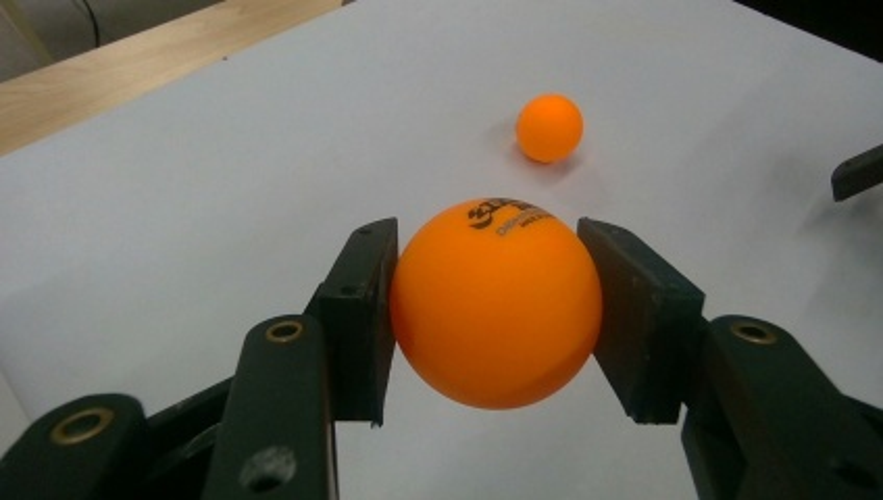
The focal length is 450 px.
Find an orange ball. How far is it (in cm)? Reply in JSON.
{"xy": [550, 119], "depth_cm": 26.2}
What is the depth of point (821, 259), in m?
0.263
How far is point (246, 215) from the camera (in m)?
0.250
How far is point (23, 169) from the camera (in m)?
0.259
